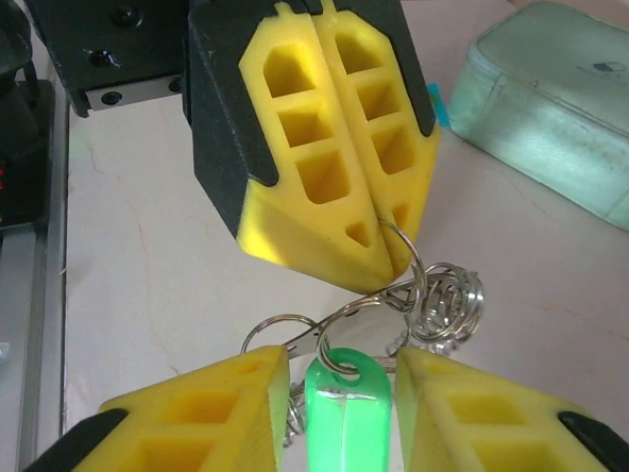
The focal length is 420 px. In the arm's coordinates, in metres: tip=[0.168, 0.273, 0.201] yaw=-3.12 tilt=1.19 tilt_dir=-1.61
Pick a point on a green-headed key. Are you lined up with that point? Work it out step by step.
Green-headed key: at (347, 413)
Where the gripper would land, going straight down: (334, 389)
Error right in the image ≈ 0.005 m
Error up in the image ≈ -0.003 m
Image right, in the arm's axes = (cos(yaw), sin(yaw)) = (cos(-3.12), sin(-3.12)) = (-1.000, -0.022)
Image up, in the arm's axes = (-sin(yaw), cos(yaw)) = (0.022, -1.000)
Move = error right × image right + error up × image up = 0.005 × (-1.000, -0.022) + (-0.003) × (0.022, -1.000) = (-0.005, 0.003) m
Target = tip + move = (0.168, 0.273) + (-0.005, 0.003) = (0.163, 0.276) m
Distance to move = √((-0.005)² + 0.003²) = 0.006 m
Lined up (within 0.02 m)? 0.006 < 0.02, so yes
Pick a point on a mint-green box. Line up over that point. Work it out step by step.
Mint-green box: at (573, 110)
Where the gripper would land, going straight down: (334, 389)
Error right in the image ≈ 0.228 m
Error up in the image ≈ 0.287 m
Image right, in the arm's axes = (cos(yaw), sin(yaw)) = (cos(-3.12), sin(-3.12)) = (-1.000, -0.022)
Image up, in the arm's axes = (-sin(yaw), cos(yaw)) = (0.022, -1.000)
Move = error right × image right + error up × image up = 0.228 × (-1.000, -0.022) + 0.287 × (0.022, -1.000) = (-0.222, -0.292) m
Target = tip + move = (0.168, 0.273) + (-0.222, -0.292) = (-0.054, -0.019) m
Distance to move = √((-0.222)² + (-0.292)²) = 0.367 m
Already lined up (within 0.02 m)? 0.367 ≥ 0.02, so no
